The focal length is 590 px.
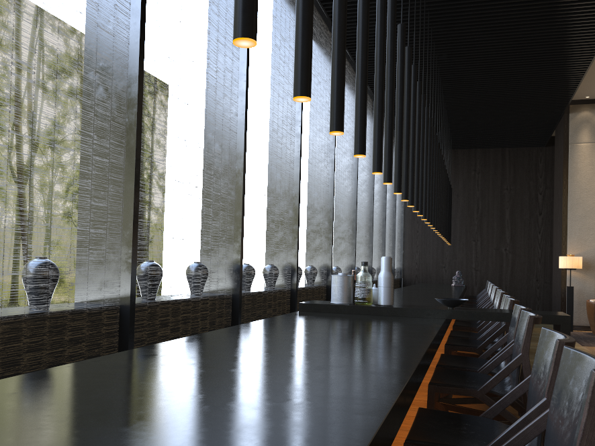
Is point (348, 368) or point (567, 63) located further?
point (567, 63)

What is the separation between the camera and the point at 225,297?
441cm

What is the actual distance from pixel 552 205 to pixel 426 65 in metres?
6.77

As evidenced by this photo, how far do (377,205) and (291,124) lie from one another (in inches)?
216

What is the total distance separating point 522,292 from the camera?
13748 millimetres

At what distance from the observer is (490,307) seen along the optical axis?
729 cm

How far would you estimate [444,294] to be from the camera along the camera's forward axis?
7758 mm

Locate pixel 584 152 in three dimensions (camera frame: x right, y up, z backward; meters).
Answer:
(5.20, 1.28, -10.84)

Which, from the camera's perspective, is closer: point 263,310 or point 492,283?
point 263,310

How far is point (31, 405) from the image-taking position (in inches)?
51.0

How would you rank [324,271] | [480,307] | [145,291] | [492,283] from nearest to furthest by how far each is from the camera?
[145,291]
[324,271]
[480,307]
[492,283]

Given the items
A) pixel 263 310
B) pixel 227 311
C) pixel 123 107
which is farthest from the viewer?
pixel 263 310

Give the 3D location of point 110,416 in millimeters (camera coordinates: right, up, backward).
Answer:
(-391, -404, -1225)

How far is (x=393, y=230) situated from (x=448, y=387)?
10501 mm

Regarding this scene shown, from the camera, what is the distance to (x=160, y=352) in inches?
82.7

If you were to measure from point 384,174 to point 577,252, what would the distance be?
323 inches

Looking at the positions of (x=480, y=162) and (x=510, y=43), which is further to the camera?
(x=480, y=162)

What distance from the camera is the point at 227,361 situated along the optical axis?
197 cm

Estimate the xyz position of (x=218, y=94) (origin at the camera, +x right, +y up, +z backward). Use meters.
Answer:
(-0.62, 1.00, -4.69)

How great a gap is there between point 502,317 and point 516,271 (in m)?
10.7

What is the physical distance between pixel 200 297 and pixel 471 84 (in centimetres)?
689

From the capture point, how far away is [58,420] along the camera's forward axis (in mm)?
1178

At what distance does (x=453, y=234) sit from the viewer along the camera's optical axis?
46.9 feet
